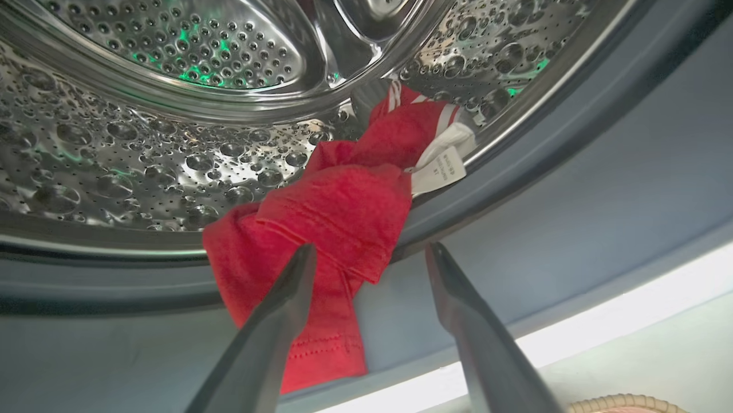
Could you estimate how far the grey gasket at (572, 189) is from the camera?
(A) 4.0 in (B) 1.6 in (C) 2.5 in (D) 1.0 in
Answer: (A) 4.0 in
what is the distance from camera to the spot at (373, 34) minus the distance to the spot at (565, 189)
(A) 5.4 in (B) 13.6 in (C) 8.6 in (D) 3.4 in
Answer: (C) 8.6 in
In the actual world, the grey gasket at (572, 189) is how far from the spot at (565, 189)?
Answer: 0.1 in
Of the spot at (646, 217) and the spot at (379, 262), which sits deeper in the scene?
(A) the spot at (646, 217) (B) the spot at (379, 262)
Answer: (B) the spot at (379, 262)
Is it the spot at (170, 376) or the spot at (173, 292) that's farther from the camera?
(A) the spot at (170, 376) (B) the spot at (173, 292)
Answer: (B) the spot at (173, 292)
the depth at the spot at (416, 302)?
(A) 0.5 in (B) 4.7 in (C) 2.3 in (D) 1.1 in
Answer: (B) 4.7 in
